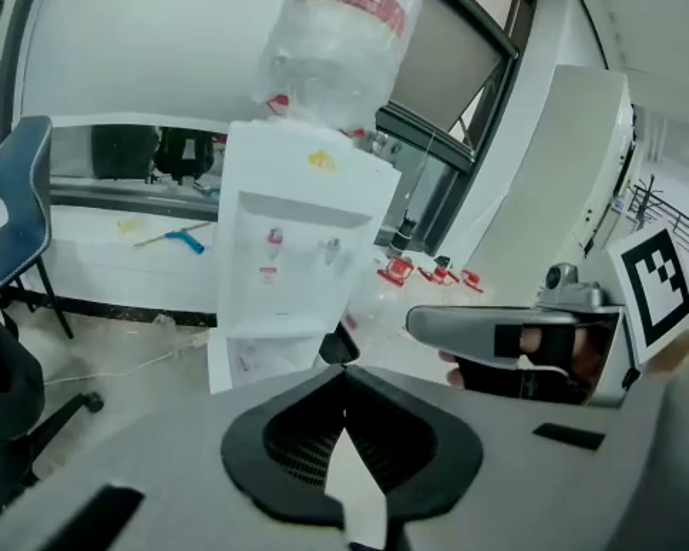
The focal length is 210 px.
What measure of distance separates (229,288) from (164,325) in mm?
592

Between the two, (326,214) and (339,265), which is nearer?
(326,214)

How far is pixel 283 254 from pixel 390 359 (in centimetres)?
89.1

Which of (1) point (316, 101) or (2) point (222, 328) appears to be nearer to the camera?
(1) point (316, 101)

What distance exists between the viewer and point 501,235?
102.9cm

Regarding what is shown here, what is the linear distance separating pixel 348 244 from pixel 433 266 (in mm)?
1052

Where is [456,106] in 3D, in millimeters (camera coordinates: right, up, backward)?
(686, 1014, -989)

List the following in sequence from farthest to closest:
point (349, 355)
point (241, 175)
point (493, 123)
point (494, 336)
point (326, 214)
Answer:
point (493, 123)
point (349, 355)
point (326, 214)
point (241, 175)
point (494, 336)

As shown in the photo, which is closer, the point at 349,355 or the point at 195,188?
the point at 349,355

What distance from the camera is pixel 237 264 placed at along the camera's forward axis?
372 mm

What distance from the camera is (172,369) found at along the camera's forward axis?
0.648 metres

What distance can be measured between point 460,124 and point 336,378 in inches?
64.19

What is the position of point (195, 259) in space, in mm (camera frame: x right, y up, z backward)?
(-529, 49, -672)

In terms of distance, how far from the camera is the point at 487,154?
1070mm

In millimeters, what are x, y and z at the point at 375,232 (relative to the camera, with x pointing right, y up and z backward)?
(62, 86, -424)

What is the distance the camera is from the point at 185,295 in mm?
734

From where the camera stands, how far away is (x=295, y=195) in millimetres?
318

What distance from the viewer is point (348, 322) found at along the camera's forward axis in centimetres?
91.1

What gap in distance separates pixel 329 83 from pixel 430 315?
377mm

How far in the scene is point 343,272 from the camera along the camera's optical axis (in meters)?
0.482

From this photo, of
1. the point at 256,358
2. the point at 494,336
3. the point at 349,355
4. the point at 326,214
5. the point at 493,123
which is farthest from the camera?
the point at 493,123

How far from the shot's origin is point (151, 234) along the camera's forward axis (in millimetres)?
615

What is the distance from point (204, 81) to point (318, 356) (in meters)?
1.157
